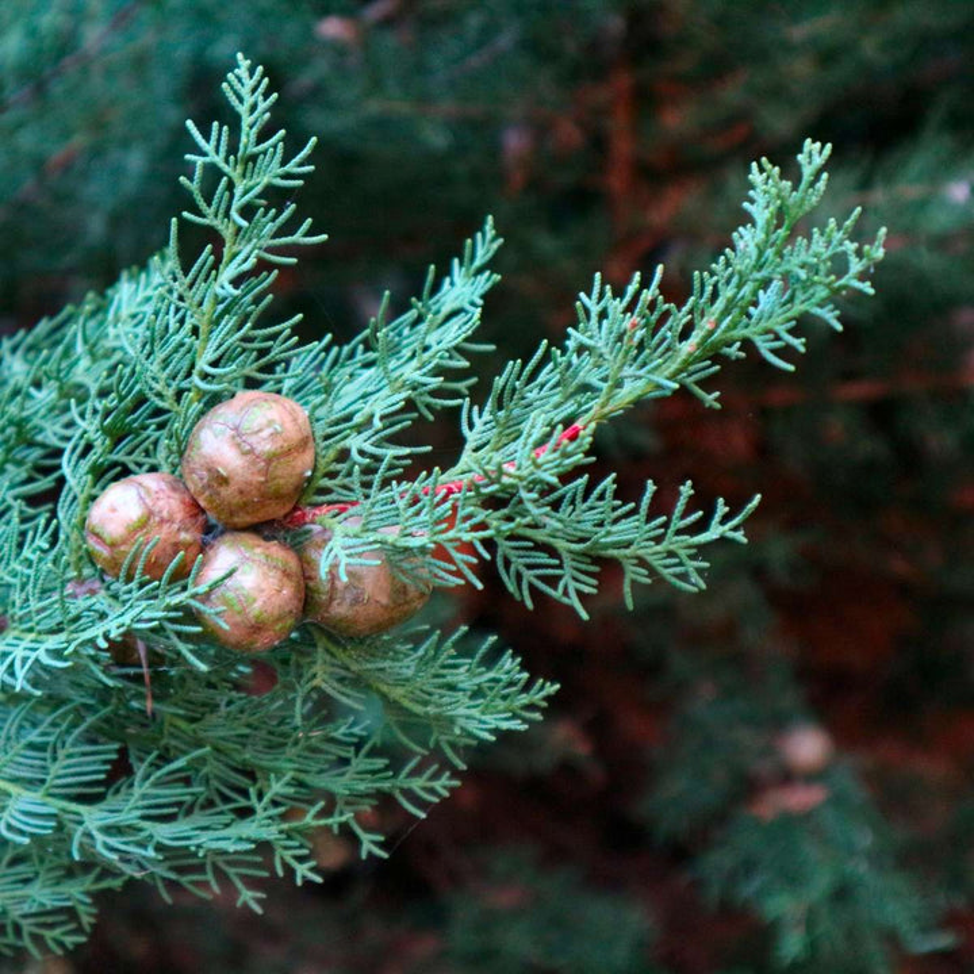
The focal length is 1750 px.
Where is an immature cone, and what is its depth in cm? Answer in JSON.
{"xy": [249, 459], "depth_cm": 30.8}
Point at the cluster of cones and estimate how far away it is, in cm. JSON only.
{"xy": [242, 541], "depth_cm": 31.3}
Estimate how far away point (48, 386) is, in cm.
38.8
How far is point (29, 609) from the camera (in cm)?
32.5
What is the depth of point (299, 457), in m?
0.313
